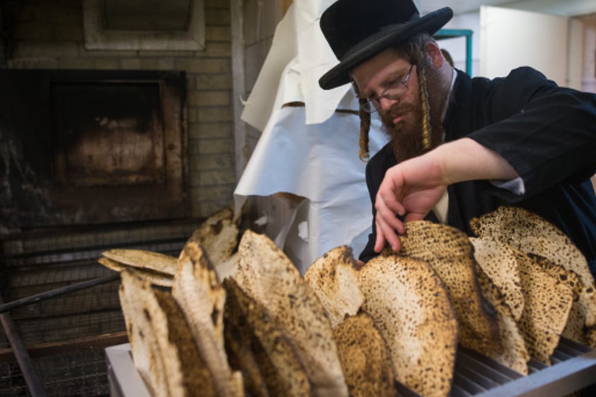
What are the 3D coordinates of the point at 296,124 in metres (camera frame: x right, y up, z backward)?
(-0.01, 0.29, -2.07)

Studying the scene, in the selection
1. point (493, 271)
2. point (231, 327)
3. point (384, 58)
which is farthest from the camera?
point (384, 58)

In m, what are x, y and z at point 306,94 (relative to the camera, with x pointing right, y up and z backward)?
(0.03, 0.39, -1.97)

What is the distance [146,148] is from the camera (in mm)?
3395

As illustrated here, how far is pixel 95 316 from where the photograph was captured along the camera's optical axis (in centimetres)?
289

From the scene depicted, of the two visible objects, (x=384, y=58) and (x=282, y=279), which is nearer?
(x=282, y=279)

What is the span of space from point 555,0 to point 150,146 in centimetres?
460

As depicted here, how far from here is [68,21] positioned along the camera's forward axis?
3.28m

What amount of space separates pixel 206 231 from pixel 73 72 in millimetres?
1257

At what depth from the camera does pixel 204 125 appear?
3.56 meters

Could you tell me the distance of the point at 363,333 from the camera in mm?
706

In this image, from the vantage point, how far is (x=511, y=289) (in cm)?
77

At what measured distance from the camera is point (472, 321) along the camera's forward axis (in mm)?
706

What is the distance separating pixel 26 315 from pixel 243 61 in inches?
76.8

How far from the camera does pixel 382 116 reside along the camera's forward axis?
152cm

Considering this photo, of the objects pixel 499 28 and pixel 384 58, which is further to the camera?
pixel 499 28

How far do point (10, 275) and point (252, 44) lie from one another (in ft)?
6.46

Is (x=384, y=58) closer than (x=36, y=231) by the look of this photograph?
Yes

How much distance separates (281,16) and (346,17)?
124cm

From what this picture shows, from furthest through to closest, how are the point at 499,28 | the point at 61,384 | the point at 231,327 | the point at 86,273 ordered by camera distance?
the point at 499,28, the point at 86,273, the point at 61,384, the point at 231,327

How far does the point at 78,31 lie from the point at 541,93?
2927 millimetres

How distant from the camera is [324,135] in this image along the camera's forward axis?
2098 mm

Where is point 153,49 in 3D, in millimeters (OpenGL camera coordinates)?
(-922, 958, -3398)
